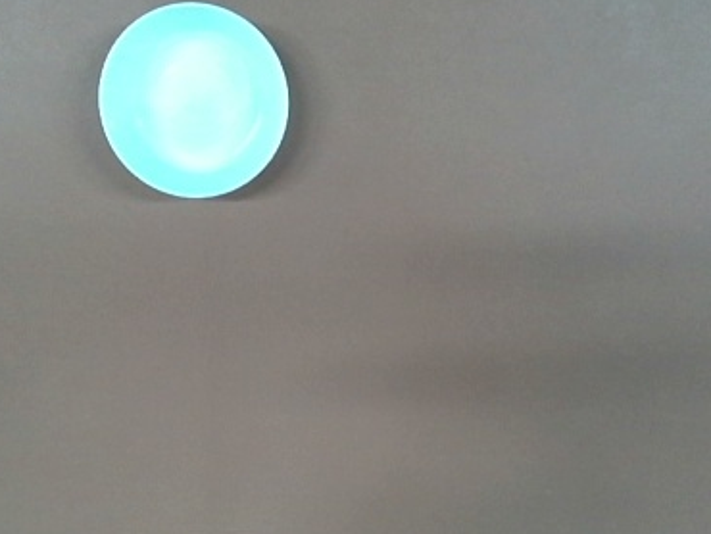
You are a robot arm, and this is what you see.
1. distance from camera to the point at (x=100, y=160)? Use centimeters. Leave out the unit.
51.4
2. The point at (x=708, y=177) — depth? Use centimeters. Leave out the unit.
57.0
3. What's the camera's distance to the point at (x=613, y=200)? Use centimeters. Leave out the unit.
56.5
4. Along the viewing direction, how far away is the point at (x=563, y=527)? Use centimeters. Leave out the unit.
61.9
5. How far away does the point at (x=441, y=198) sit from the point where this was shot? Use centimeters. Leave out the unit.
54.9
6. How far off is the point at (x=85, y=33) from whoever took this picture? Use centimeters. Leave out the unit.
49.5
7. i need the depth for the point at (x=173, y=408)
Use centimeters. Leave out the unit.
55.7
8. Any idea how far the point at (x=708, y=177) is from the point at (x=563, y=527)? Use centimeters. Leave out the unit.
29.6
